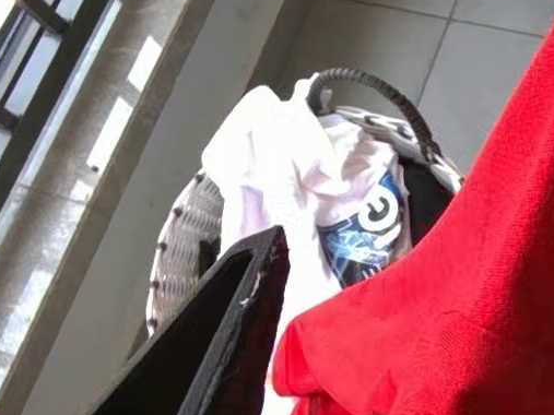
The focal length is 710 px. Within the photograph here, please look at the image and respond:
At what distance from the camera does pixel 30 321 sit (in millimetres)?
870

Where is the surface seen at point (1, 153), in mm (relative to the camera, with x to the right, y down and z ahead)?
(-299, -57, 896)

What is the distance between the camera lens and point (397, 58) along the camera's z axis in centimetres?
116.1

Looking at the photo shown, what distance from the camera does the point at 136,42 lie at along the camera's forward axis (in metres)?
0.975

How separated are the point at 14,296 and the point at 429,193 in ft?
1.634

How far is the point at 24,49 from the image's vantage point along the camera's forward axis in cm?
94.6

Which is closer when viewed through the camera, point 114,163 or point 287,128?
point 287,128

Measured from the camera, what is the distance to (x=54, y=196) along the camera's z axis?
924mm

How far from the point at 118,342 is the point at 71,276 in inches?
6.02

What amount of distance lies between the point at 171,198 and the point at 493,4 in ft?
1.943

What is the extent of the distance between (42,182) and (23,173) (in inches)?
1.05

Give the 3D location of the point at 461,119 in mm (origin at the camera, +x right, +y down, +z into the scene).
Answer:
(284, -138, 1079)

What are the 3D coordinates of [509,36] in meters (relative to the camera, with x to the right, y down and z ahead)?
(0.368, -0.275, 1.103)

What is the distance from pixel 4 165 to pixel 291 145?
35.8 centimetres

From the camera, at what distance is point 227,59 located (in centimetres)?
108.3

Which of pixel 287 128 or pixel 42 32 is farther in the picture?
pixel 42 32

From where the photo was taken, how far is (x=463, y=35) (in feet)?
3.720

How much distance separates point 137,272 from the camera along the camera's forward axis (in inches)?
39.84

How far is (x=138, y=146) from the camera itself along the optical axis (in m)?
0.954

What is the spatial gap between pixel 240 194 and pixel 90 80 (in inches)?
13.26
